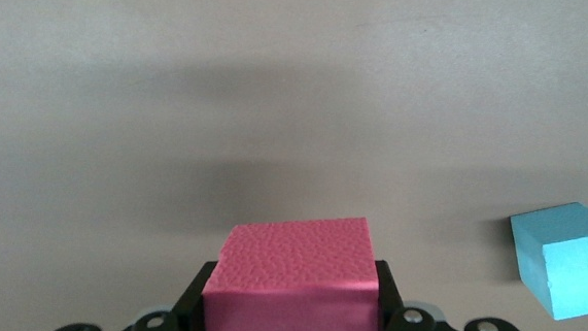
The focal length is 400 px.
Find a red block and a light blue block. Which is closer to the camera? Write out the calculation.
Red block: at (288, 288), depth ≈ 13.1 cm
Light blue block: at (572, 257), depth ≈ 28.5 cm
Comparison: 13.1 < 28.5
Answer: red block
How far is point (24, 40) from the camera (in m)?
0.337
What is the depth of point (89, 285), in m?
0.372
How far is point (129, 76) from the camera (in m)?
0.337
